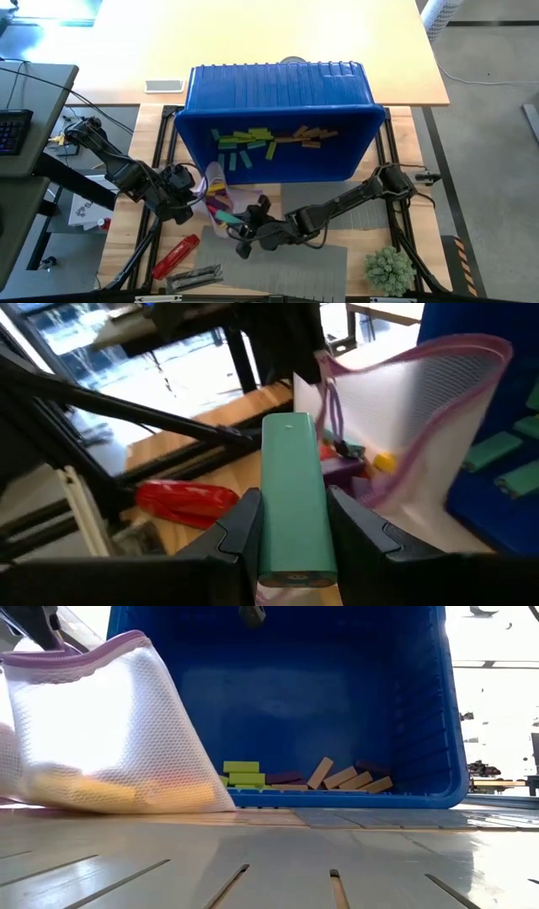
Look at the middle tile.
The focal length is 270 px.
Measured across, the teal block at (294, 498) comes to 0.023 m.
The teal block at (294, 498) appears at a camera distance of 0.098 m.
